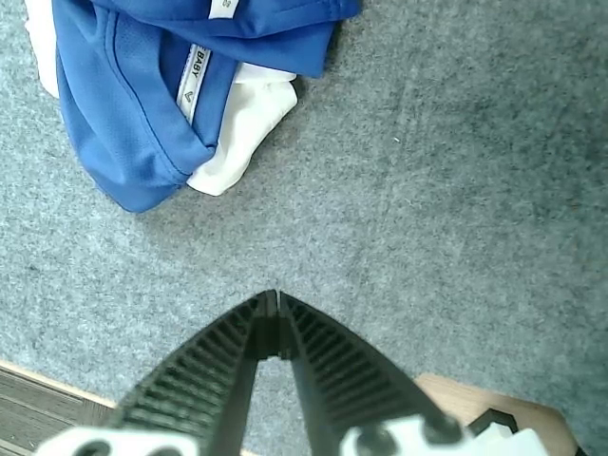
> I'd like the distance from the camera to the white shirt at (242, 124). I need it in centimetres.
23.2 centimetres
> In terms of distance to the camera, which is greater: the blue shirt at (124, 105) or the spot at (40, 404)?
the spot at (40, 404)
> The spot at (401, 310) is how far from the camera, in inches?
9.9 inches
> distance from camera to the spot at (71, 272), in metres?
0.297 metres
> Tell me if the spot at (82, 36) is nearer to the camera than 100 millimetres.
no
